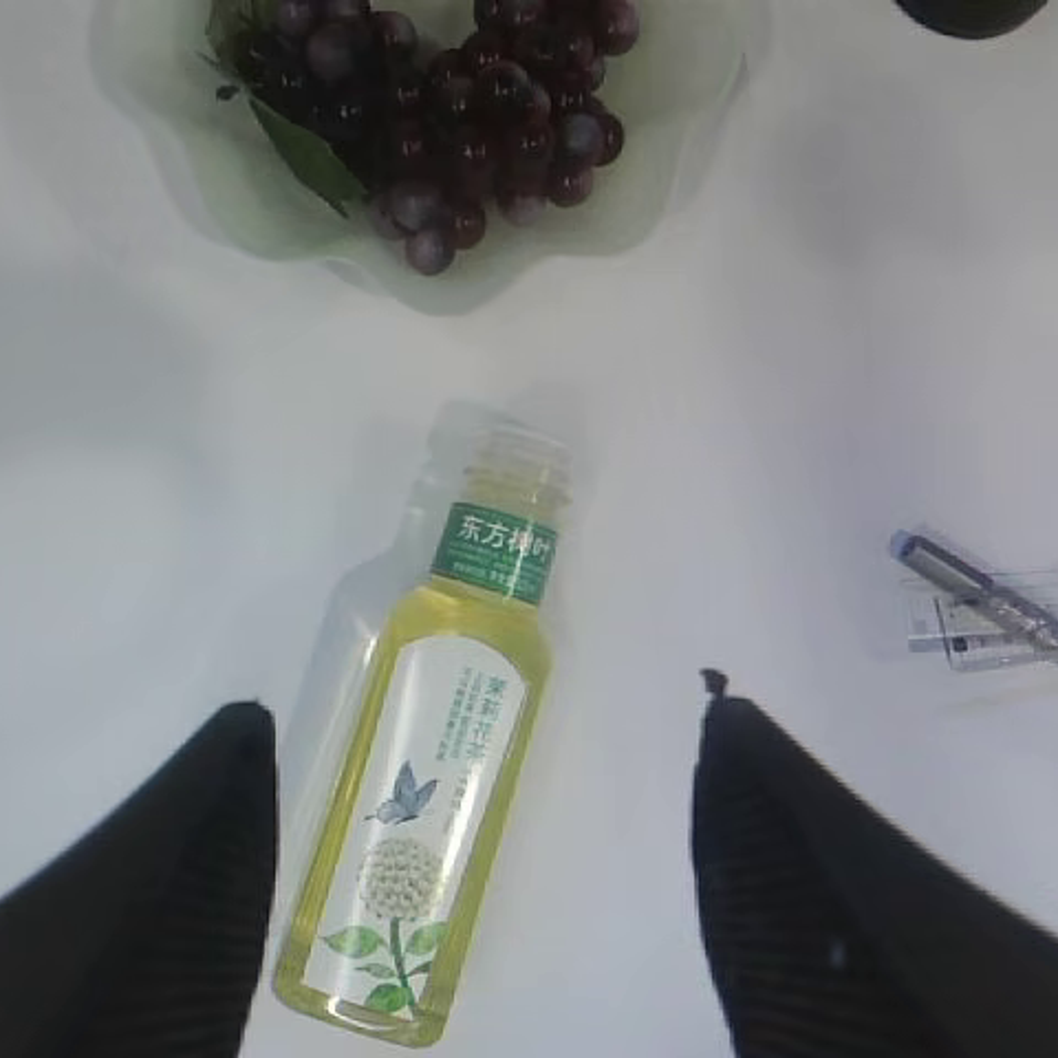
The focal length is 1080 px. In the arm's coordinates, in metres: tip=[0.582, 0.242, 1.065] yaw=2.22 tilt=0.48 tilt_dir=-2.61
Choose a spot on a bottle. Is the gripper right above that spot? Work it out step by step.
Bottle: pixel (426, 847)
Where the gripper would land: (432, 670)
Offset right in the image ≈ -0.002 m
Offset up in the image ≈ -0.055 m
Image right, in the arm's axes = (cos(yaw), sin(yaw)) = (cos(2.22), sin(2.22)) = (-0.605, 0.797)
Image up, in the arm's axes = (-sin(yaw), cos(yaw)) = (-0.797, -0.605)
Move = offset right · image right + offset up · image up = -0.002 · (-0.605, 0.797) + (-0.055) · (-0.797, -0.605) = (0.045, 0.032) m
Goal = tip + move = (0.582, 0.242) + (0.045, 0.032) = (0.627, 0.274) m
Distance to move = √(0.045² + 0.032²) = 0.055 m
Lined up (within 0.02 m)? 0.055 ≥ 0.02, so no
